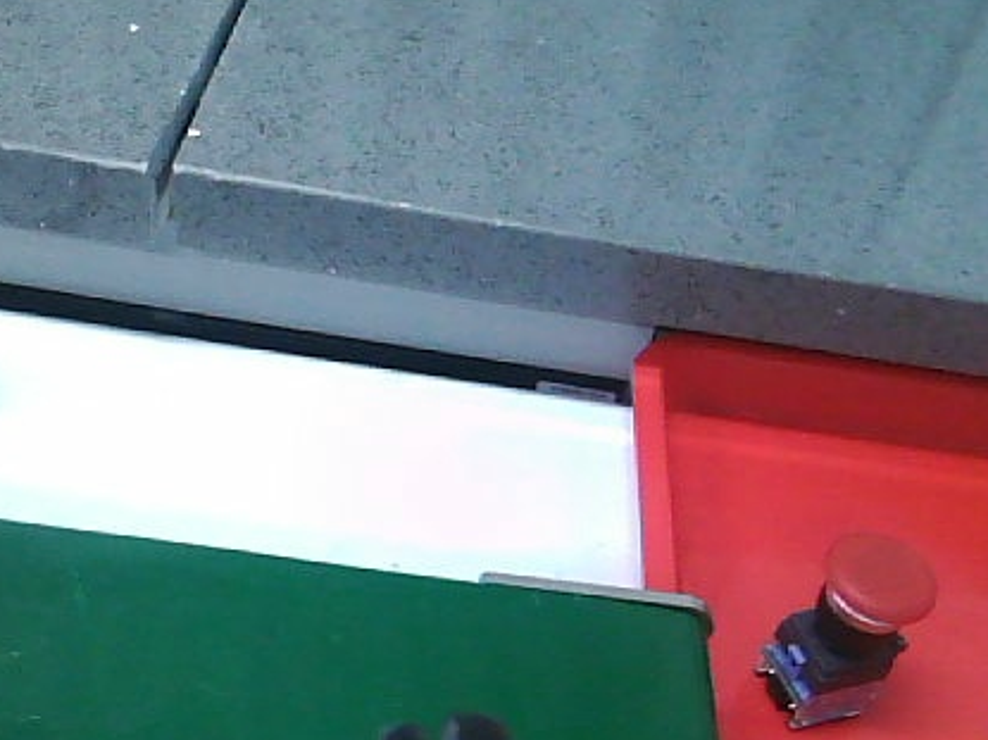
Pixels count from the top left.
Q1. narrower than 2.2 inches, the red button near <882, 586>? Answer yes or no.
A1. Yes

